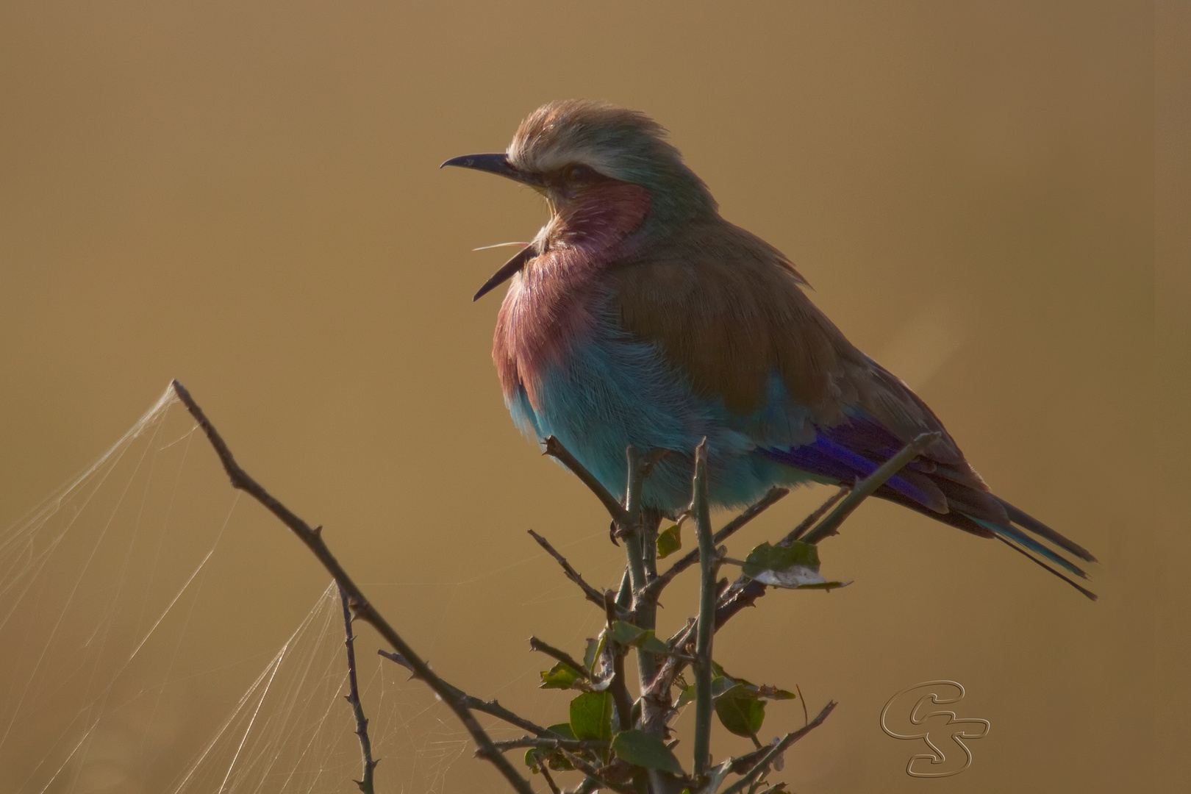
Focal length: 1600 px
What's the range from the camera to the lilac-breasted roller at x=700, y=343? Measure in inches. The camera is 23.2 in from the lilac-breasted roller at x=700, y=343.
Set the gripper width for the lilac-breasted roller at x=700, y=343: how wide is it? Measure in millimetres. My estimate is 109 mm.
